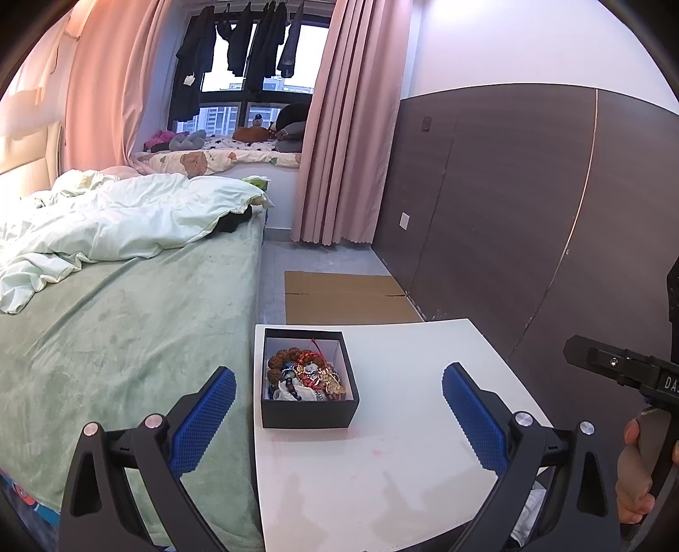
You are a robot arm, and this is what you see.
Prompt: How far off is the surface at (x=526, y=325) from whoever took this picture (inches)? Use a full sentence.
Response: The distance between the camera and the surface at (x=526, y=325) comes out to 27.1 inches.

Prompt: How far off is the surface at (x=173, y=340) from whoever took this picture (inches)? Use a full sentence.
Response: The distance between the camera and the surface at (x=173, y=340) comes out to 13.5 inches.

Prompt: How far off is the surface at (x=430, y=167) from whoever took this picture (inches)? Use a full sentence.
Response: The distance between the camera and the surface at (x=430, y=167) comes out to 48.2 inches.

Prompt: How far off is the surface at (x=326, y=263) from whoever took this picture (inches)? Use a full sentence.
Response: The distance between the camera and the surface at (x=326, y=263) comes out to 66.2 inches.

Prompt: How far off is the surface at (x=397, y=134) from whoever took this picture (inches)? Use a full sentence.
Response: The distance between the camera and the surface at (x=397, y=134) comes out to 60.8 inches.

